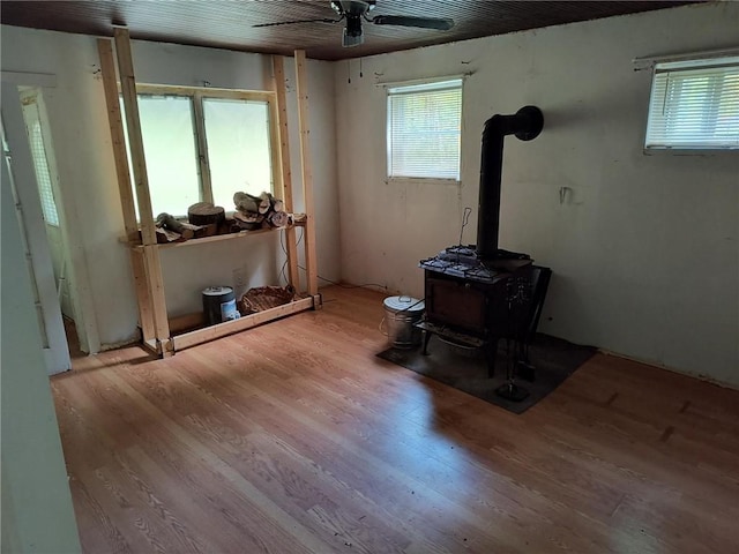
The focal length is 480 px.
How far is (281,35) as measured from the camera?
11.5ft

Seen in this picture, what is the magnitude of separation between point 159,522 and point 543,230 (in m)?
3.23

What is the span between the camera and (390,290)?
16.9 feet

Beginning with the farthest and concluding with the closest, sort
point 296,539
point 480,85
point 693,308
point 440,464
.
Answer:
point 480,85
point 693,308
point 440,464
point 296,539

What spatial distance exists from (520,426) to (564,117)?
2.27m

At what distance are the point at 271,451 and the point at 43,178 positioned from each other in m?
2.92

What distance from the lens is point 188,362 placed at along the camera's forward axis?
3.63 metres

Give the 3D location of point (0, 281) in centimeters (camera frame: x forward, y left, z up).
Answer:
(98, 75, -1)

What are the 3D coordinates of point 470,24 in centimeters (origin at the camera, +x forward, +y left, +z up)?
(339, -71, 177)

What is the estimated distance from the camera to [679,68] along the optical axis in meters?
3.04

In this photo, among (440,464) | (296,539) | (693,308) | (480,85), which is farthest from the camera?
(480,85)

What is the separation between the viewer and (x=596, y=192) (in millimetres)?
3510

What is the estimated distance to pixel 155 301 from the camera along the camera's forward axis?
369 cm

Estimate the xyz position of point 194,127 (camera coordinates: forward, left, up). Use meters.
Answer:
(4.12, 1.49, 1.27)

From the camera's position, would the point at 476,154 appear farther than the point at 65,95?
Yes

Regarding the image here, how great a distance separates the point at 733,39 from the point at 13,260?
3632mm

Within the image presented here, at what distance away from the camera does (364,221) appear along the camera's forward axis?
521 centimetres

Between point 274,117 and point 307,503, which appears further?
point 274,117

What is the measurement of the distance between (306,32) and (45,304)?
8.75 feet

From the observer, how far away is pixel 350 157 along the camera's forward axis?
5176 mm

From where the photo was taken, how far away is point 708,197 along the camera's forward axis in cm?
306

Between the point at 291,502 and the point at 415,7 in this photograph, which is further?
the point at 415,7

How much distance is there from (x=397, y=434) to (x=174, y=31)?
309 centimetres
